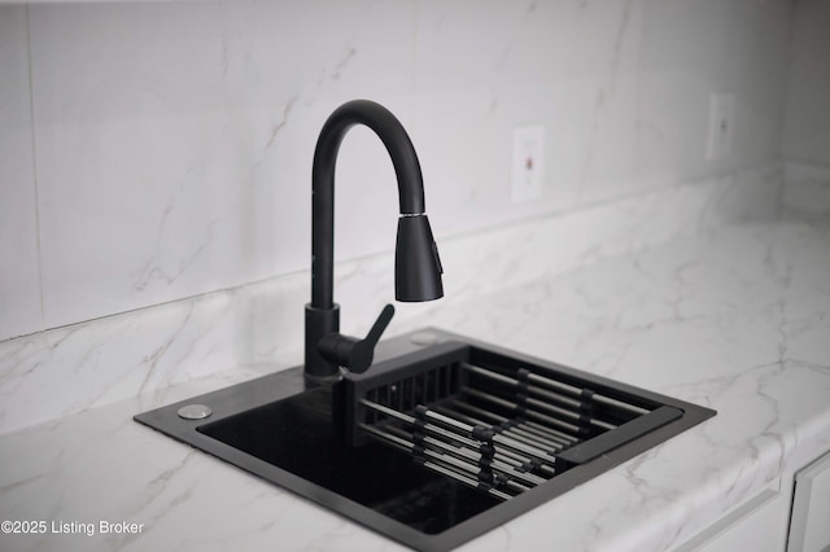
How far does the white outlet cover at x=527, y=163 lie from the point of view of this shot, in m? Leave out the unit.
2.65
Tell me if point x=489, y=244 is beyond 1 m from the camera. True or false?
True
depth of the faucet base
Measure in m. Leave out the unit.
2.14
